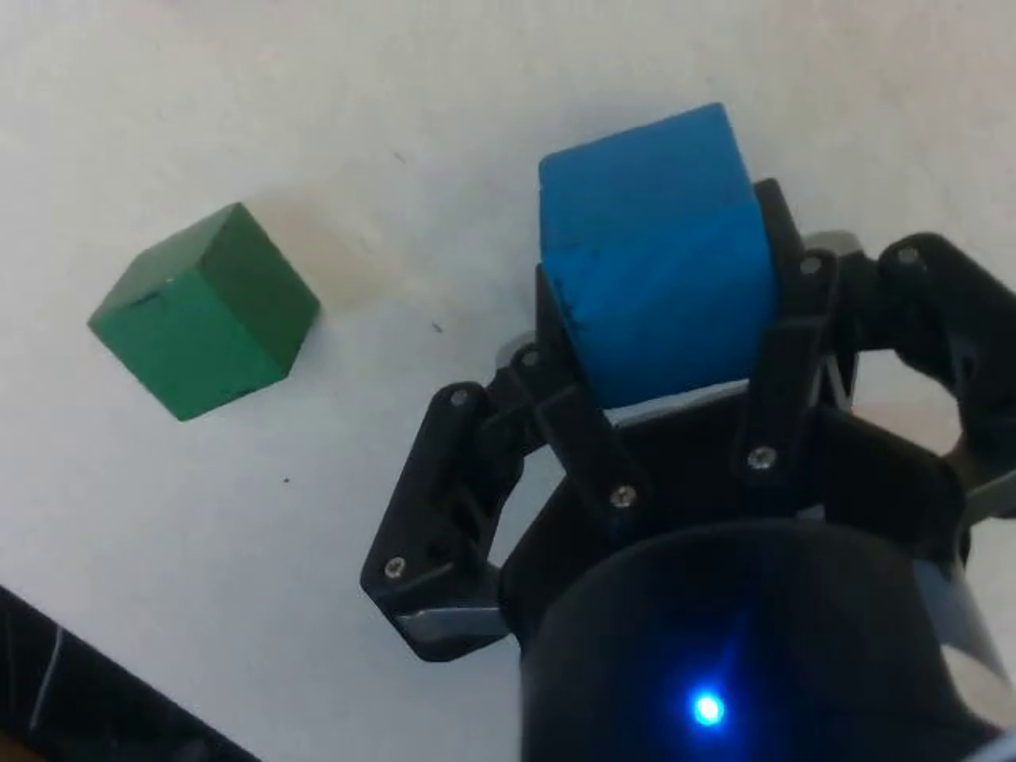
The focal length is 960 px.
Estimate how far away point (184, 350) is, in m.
0.331
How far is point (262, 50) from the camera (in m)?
0.316
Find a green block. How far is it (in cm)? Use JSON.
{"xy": [210, 313], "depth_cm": 32.1}
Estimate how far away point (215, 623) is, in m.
0.500
